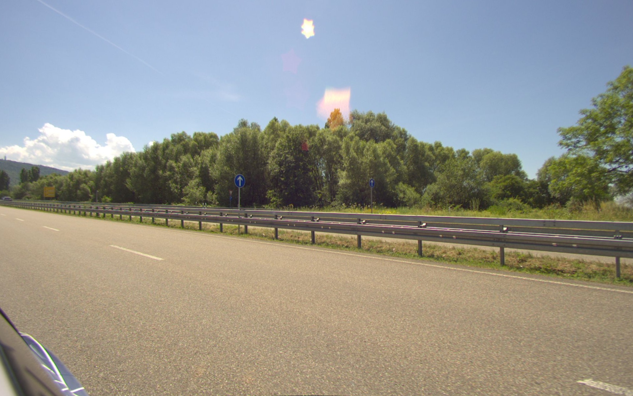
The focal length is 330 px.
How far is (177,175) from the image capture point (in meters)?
60.3

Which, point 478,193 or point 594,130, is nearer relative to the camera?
point 594,130

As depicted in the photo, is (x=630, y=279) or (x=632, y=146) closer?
(x=630, y=279)

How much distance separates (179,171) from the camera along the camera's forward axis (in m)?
60.8

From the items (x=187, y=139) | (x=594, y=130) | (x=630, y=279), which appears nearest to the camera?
(x=630, y=279)

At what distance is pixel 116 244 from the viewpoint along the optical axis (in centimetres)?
1086

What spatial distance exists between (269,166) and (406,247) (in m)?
37.9

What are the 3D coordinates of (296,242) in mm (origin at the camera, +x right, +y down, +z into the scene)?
(-532, 1535, 11351)

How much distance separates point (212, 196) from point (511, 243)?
166 feet

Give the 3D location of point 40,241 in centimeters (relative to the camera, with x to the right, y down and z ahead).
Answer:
(-983, 156, 1193)

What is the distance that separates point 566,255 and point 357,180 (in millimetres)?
37046

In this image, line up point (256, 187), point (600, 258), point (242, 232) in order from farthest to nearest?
point (256, 187), point (242, 232), point (600, 258)

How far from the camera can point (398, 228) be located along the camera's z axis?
9.00 metres

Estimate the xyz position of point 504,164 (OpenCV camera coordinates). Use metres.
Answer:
(42.44, -6.89, 72.21)

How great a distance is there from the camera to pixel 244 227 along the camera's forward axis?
15.8 m

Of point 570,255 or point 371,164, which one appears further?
point 371,164

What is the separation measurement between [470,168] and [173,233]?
127 ft

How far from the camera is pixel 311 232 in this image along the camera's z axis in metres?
13.7

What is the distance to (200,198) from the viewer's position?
53.8m

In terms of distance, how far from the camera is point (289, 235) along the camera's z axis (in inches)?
526

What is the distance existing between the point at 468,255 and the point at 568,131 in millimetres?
19251

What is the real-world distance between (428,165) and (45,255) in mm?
55419

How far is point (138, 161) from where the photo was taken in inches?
2505
